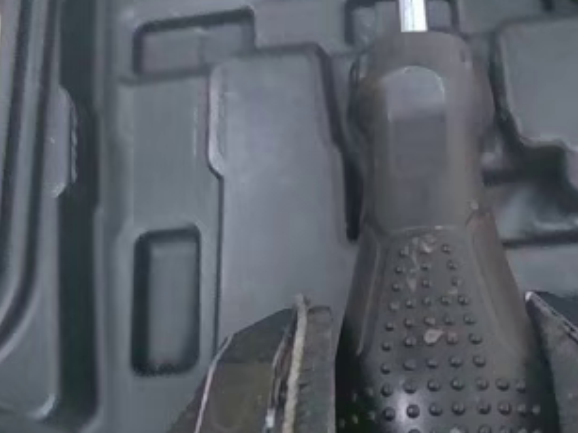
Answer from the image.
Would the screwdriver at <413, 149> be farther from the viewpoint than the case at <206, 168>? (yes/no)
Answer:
No.
